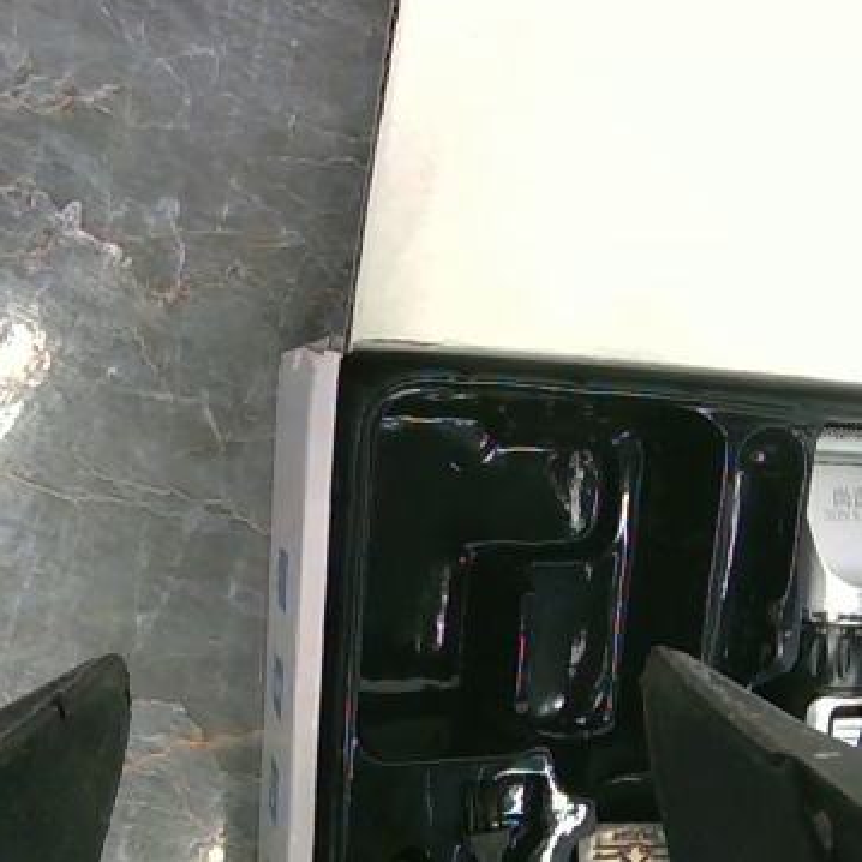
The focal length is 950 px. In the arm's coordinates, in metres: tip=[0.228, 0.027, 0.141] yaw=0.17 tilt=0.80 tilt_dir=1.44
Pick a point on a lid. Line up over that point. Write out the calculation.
Lid: at (791, 178)
Where the gripper would land: (297, 602)
Gap right in the image ≈ 0.113 m
Gap up in the image ≈ 0.096 m
Image right, in the arm's axes = (cos(yaw), sin(yaw)) = (cos(0.17), sin(0.17)) = (0.986, 0.169)
Image up, in the arm's axes = (-sin(yaw), cos(yaw)) = (-0.169, 0.986)
Move = gap right · image right + gap up · image up = 0.113 · (0.986, 0.169) + 0.096 · (-0.169, 0.986) = (0.095, 0.114) m
Target = tip + move = (0.228, 0.027) + (0.095, 0.114) = (0.323, 0.141) m
Distance to move = √(0.095² + 0.114²) = 0.148 m
Already lined up (within 0.02 m)? 0.148 ≥ 0.02, so no
